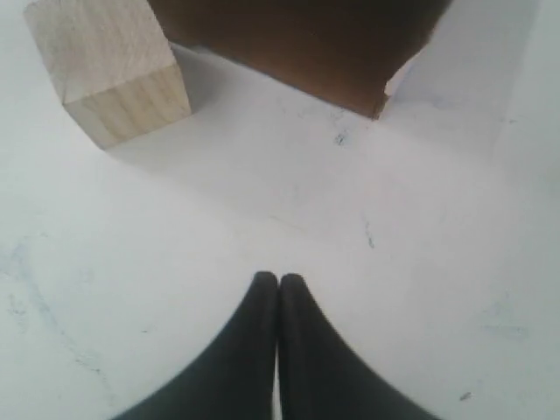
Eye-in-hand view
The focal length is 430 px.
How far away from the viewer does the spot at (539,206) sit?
About 0.286 m

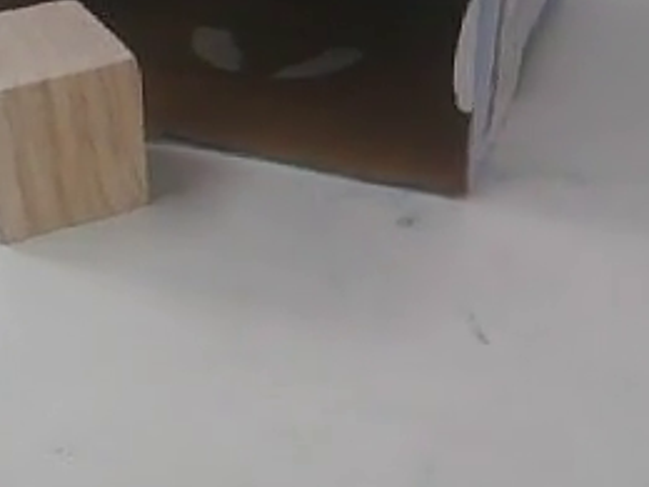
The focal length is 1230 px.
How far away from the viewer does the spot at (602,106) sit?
About 0.542 m

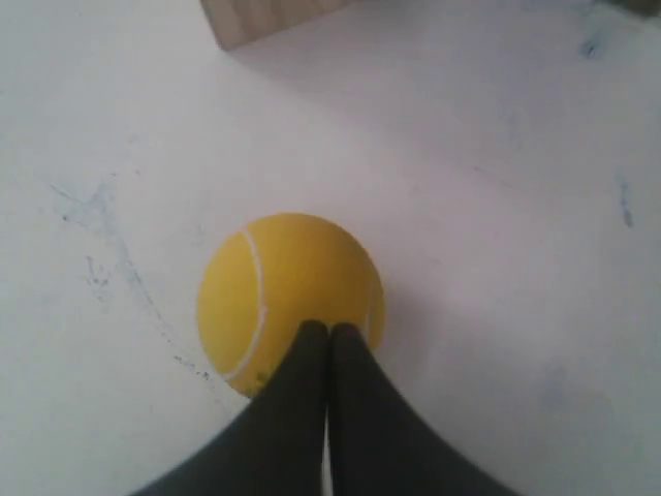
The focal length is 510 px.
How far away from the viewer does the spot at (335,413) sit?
About 0.088 m

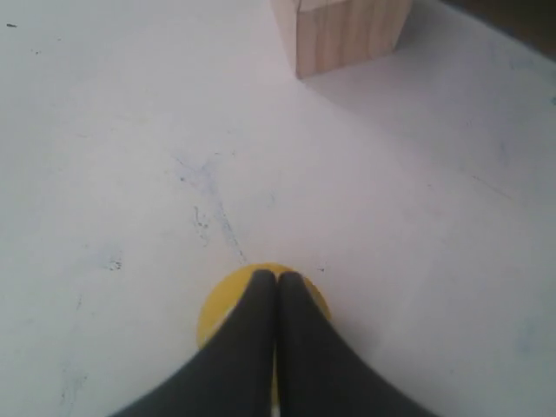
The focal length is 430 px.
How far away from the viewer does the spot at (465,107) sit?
About 0.245 m

